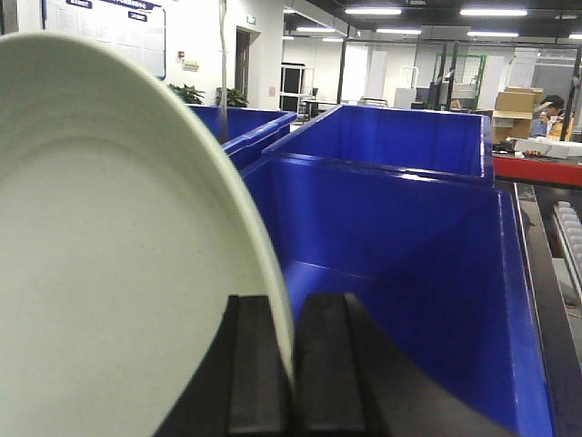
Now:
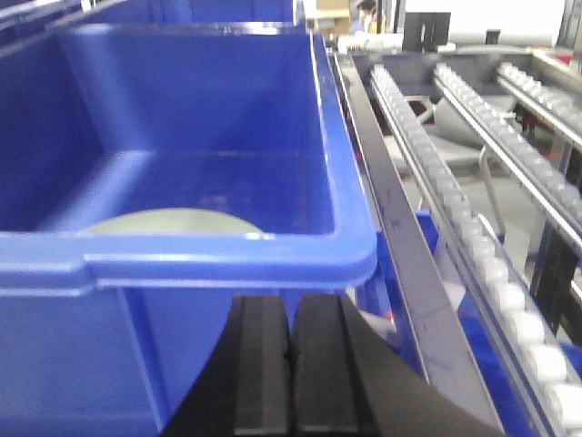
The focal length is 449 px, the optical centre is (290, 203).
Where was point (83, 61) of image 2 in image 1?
[284, 183]
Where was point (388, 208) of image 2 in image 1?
[563, 404]
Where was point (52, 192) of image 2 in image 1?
hidden
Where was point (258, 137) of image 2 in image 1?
[425, 275]
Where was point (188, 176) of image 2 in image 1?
hidden
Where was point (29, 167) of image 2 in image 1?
hidden
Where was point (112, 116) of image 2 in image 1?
[296, 229]
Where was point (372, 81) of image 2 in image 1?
[554, 216]
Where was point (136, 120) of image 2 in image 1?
[315, 237]
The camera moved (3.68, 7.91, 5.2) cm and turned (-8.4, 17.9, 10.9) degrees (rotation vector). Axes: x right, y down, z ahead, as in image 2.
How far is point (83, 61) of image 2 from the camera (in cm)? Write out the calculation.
Same point in image 1: (284, 183)
Lens distortion: small
With the camera's turn undone = (284, 183) rotated by (8.4, -17.9, -10.9) degrees = (127, 129)
Disparity in y = 129 - 61 = 68 px
Pixels from centre = 129 - 203 = -74 px
Depth = (focal length * move down - pixels from centre * move ahead) / disparity = (449 * 7.91 - (-74) * 5.2) / 68 = (3551.59 - (-384.8)) / 68 = 3936.39 / 68 = 57.9 cm
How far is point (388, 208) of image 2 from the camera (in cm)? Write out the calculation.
Same point in image 1: (563, 404)
Lens distortion: small
With the camera's turn undone = (563, 404) rotated by (8.4, -17.9, -10.9) degrees = (411, 276)
Disparity in y = 276 - 208 = 68 px
Pixels from centre = 276 - 203 = 73 px
Depth = (focal length * move down - pixels from centre * move ahead) / disparity = (449 * 7.91 - 73 * 5.2) / 68 = (3551.59 - 379.6) / 68 = 3171.99 / 68 = 46.6 cm
